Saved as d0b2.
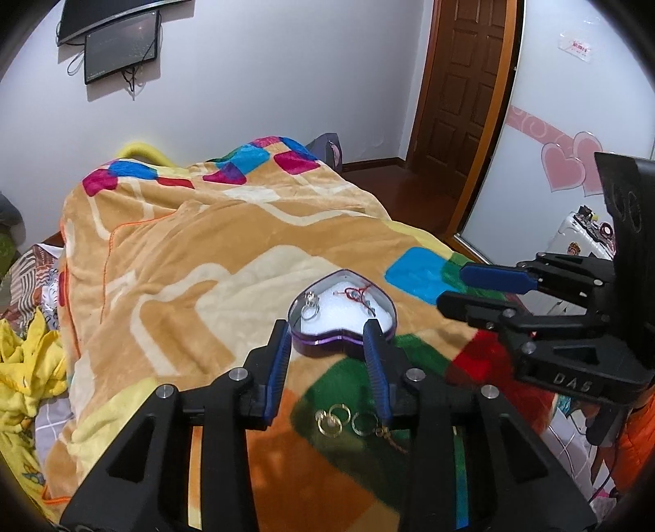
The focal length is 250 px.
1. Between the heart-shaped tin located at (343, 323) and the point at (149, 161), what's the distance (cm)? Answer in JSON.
{"value_cm": 139.3}
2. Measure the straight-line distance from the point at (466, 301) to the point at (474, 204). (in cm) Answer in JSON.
{"value_cm": 124.8}
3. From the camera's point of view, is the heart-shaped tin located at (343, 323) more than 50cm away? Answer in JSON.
{"value": false}
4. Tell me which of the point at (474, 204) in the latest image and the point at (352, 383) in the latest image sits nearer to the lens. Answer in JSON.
{"value": "point at (352, 383) in the latest image"}
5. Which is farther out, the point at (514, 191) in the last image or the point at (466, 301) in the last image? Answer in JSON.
{"value": "point at (514, 191) in the last image"}
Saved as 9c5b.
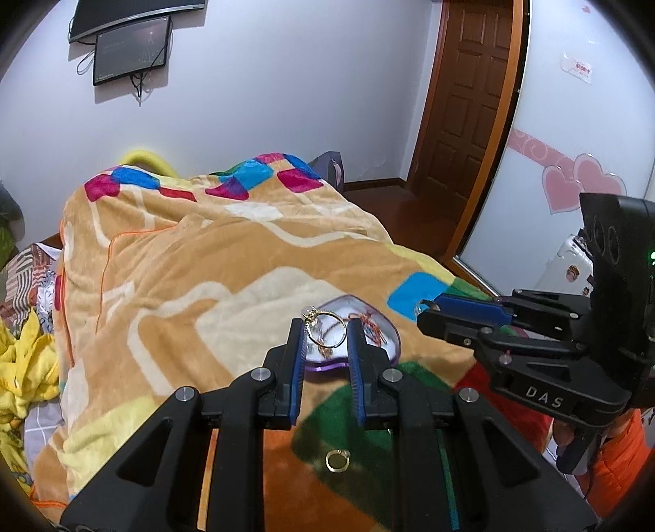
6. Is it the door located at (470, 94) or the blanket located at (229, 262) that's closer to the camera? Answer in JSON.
{"value": "blanket"}
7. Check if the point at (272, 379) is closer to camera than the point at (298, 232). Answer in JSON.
{"value": true}
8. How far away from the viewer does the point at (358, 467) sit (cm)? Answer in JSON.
{"value_cm": 15.3}
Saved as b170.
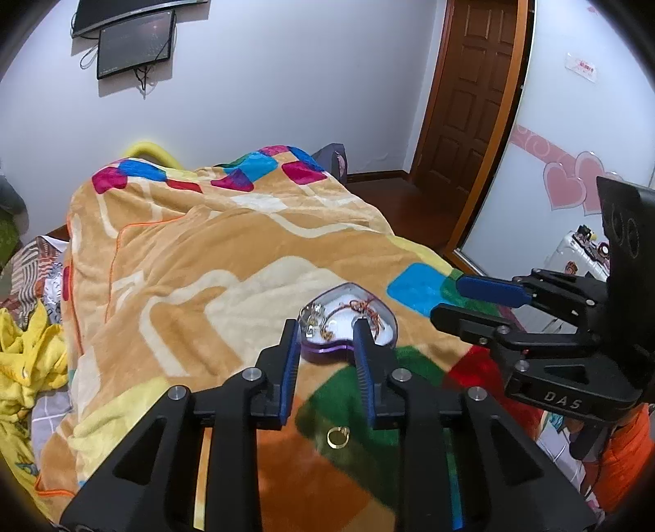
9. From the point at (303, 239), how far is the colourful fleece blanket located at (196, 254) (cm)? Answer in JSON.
{"value_cm": 16.0}
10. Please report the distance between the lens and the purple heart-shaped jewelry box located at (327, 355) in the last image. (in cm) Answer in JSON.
{"value_cm": 23.3}
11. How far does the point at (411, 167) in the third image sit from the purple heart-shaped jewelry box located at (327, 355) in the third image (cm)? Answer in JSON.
{"value_cm": 228.2}
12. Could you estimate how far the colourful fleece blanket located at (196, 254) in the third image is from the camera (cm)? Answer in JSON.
{"value_cm": 31.2}
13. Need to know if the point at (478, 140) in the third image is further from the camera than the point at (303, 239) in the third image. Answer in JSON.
{"value": true}
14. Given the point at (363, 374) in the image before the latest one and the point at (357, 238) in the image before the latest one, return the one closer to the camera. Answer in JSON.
{"value": "point at (363, 374) in the image before the latest one"}
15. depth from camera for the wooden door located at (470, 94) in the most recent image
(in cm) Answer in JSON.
{"value_cm": 134.5}
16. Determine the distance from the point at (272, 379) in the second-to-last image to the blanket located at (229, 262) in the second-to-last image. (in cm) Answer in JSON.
{"value_cm": 26.1}
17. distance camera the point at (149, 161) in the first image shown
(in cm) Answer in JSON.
{"value_cm": 101.8}
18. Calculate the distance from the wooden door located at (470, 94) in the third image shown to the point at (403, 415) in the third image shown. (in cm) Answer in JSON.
{"value_cm": 211.4}
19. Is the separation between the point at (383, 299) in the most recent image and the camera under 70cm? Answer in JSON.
{"value": true}
